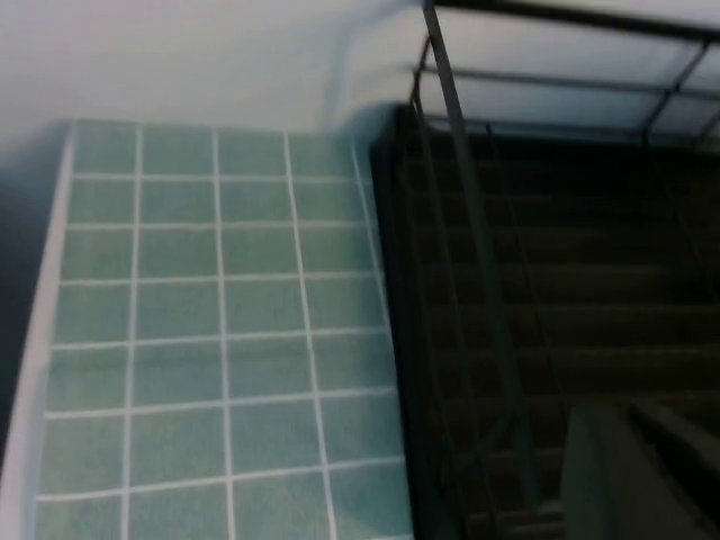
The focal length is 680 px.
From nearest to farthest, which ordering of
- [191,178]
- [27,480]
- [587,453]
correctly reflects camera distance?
1. [587,453]
2. [27,480]
3. [191,178]

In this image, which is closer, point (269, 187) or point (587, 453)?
point (587, 453)

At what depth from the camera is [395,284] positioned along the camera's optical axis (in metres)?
0.43

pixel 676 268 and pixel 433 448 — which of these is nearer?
pixel 433 448

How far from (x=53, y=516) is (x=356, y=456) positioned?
14.8cm

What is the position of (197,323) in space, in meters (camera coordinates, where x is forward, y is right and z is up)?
(0.397, -0.096, -0.027)

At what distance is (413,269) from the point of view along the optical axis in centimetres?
43.1

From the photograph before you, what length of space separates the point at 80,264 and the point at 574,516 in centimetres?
36.1

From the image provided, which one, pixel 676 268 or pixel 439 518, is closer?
pixel 439 518

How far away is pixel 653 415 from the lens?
107mm

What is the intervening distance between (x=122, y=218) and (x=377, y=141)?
0.19 metres

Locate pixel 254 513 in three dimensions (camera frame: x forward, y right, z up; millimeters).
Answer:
(337, -53, -116)

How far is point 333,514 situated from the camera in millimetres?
344

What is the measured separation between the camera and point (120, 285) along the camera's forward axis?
0.40 metres

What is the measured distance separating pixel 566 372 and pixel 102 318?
275mm

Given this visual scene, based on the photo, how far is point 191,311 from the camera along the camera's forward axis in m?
0.40

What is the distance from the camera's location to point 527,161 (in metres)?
0.53

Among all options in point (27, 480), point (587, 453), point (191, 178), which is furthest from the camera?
point (191, 178)

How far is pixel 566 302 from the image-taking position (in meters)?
0.46

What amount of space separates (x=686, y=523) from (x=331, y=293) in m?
0.36

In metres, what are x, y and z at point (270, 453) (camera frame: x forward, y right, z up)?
(0.357, -0.048, -0.092)

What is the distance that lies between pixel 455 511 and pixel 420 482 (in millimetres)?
30

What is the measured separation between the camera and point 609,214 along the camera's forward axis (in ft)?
1.69
